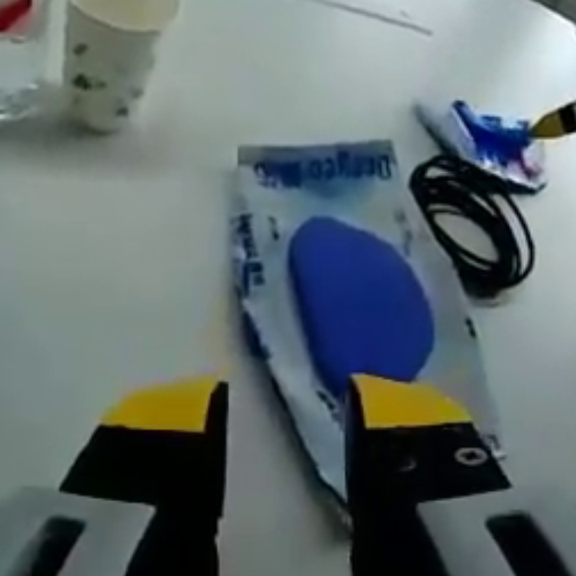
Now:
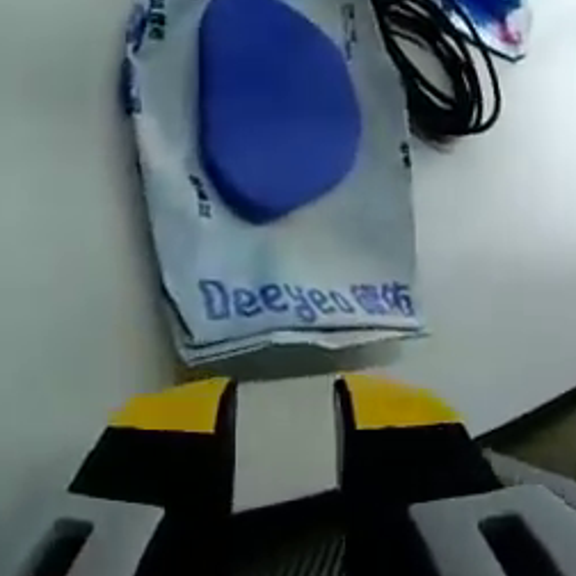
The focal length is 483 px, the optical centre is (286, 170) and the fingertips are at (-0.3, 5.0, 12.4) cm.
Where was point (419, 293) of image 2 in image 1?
[500, 429]
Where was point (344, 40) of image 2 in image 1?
[401, 241]
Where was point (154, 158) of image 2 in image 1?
[289, 389]
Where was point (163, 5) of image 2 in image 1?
[256, 254]
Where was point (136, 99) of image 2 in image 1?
[265, 347]
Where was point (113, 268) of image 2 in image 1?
[278, 477]
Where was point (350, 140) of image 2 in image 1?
[427, 328]
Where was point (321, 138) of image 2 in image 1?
[403, 332]
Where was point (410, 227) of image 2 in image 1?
[483, 380]
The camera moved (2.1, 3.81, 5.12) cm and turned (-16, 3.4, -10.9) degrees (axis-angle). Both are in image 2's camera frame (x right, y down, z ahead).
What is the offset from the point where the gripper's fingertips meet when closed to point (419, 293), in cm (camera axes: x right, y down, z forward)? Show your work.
Match in image 1: (500, 429)
Lens distortion: too large to triangulate
Depth ≈ 18.5 cm
Right of the camera ≈ 5.3 cm
Down from the camera ≈ 5.0 cm
Offset = (right, down, depth) - fingertips = (5.3, 5.0, 18.5) - (-0.3, 5.0, 12.4) = (5.6, 0.0, 6.1) cm
Between the fingers? no
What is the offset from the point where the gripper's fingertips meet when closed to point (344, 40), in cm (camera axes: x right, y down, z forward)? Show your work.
Match in image 1: (401, 241)
Lens distortion: too large to triangulate
Depth ≈ 23.1 cm
Right of the camera ≈ 2.8 cm
Down from the camera ≈ -6.4 cm
Offset = (right, down, depth) - fingertips = (2.8, -6.4, 23.1) - (-0.3, 5.0, 12.4) = (3.1, -11.4, 10.7) cm
Between the fingers? no
